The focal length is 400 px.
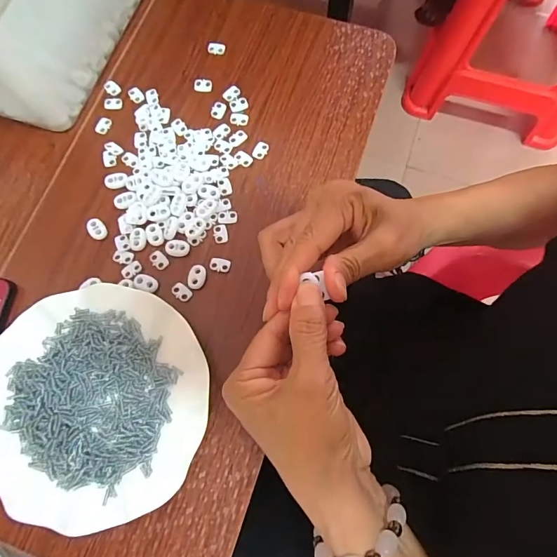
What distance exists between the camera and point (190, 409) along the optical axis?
0.323m

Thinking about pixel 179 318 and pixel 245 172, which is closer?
pixel 179 318

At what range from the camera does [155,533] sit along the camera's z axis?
0.315 metres

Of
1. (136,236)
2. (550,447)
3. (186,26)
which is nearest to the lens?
(550,447)

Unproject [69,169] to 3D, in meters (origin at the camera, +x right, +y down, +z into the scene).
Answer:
(-0.215, -0.112, 0.405)

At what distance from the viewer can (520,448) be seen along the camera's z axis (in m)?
0.317

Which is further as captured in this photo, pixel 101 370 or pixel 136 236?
pixel 136 236

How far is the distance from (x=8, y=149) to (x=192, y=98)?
0.659ft

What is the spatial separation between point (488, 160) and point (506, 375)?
2.604 feet

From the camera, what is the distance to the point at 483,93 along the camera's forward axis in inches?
35.84

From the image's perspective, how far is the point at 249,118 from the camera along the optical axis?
0.413 m

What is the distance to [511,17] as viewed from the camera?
1.134 meters

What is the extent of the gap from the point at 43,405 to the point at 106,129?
275mm

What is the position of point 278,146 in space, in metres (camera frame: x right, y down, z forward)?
(0.000, -0.135, 0.405)

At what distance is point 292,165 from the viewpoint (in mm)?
400

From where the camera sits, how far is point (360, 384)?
39.7 cm

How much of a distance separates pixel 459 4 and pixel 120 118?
0.749m

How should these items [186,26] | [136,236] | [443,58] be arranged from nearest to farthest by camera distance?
[136,236]
[186,26]
[443,58]

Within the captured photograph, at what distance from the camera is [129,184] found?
1.281 ft

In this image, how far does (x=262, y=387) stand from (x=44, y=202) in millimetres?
314

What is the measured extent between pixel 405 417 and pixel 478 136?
871 millimetres

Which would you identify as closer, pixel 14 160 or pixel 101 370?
pixel 101 370

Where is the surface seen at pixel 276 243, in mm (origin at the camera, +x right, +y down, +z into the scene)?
(-1, -24, 277)
